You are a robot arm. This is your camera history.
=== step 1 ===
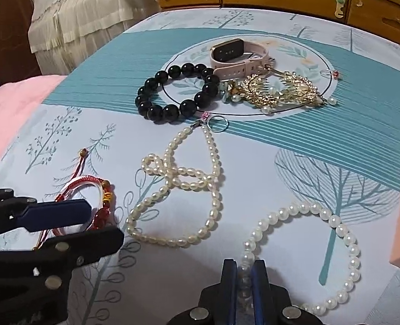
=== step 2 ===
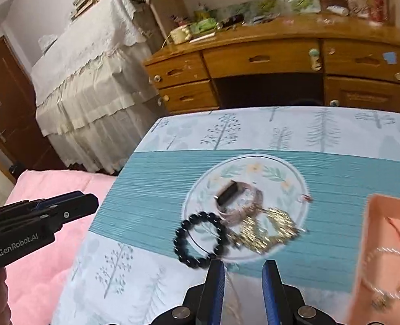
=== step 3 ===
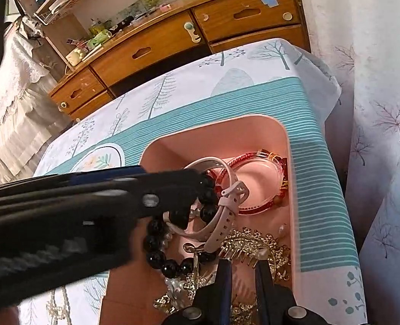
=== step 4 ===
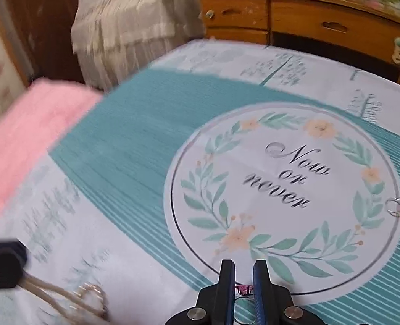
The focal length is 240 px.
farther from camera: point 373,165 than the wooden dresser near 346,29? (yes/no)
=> no
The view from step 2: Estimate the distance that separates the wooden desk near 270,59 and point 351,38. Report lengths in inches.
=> about 13.3 inches
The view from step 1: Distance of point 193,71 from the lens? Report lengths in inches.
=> about 9.9 inches
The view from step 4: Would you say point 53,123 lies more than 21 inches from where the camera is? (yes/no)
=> yes
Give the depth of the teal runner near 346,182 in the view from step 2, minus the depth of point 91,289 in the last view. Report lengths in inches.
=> 6.1 inches
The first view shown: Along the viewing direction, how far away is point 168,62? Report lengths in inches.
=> about 11.6 inches
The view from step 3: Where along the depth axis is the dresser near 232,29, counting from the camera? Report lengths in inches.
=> about 29.3 inches
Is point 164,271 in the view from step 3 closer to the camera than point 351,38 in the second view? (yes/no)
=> yes
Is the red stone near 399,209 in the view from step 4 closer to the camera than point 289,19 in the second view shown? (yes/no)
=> yes
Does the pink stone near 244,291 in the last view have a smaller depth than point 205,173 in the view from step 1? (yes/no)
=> yes
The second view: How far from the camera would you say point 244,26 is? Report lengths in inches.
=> about 39.6 inches
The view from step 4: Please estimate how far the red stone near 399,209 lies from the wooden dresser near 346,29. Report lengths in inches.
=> about 28.7 inches
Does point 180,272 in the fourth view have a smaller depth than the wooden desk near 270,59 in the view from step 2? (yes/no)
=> yes
